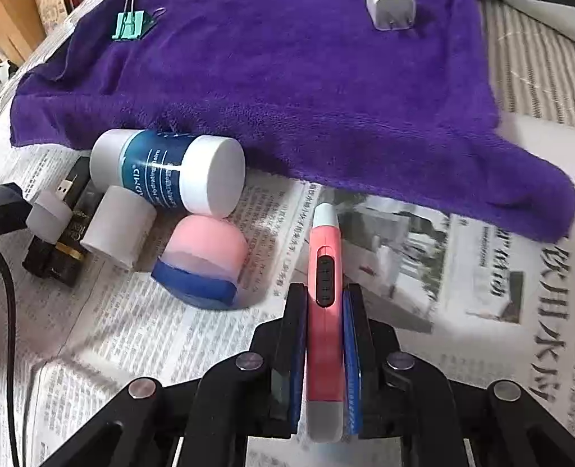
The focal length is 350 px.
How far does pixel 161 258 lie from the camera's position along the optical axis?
0.14 m

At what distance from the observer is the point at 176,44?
23.0cm

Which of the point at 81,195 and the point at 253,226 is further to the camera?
the point at 81,195

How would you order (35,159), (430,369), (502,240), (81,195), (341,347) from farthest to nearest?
1. (35,159)
2. (81,195)
3. (502,240)
4. (341,347)
5. (430,369)

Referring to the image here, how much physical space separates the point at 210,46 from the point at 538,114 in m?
0.22

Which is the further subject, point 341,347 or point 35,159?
point 35,159

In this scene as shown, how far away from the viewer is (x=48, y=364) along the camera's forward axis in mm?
137

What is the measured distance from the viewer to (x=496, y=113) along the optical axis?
11.4 centimetres

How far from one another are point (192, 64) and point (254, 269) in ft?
0.51

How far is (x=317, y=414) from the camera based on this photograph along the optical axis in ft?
0.32

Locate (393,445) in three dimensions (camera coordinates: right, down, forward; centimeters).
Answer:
(3.5, 7.7, 10.4)

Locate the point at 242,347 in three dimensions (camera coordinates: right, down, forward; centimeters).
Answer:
(-1.9, 4.6, 13.4)

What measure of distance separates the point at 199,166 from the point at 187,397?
3.52 inches

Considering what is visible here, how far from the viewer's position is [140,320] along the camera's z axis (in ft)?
0.48

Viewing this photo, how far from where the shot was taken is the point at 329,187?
0.16 m

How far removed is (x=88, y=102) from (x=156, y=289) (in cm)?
11.9

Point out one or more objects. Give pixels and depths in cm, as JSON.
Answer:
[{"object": "white cap", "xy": [119, 226], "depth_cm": 14.2}, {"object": "blue-and-white bottle", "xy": [167, 178], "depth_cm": 13.9}]

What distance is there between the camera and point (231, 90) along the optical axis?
0.19 meters
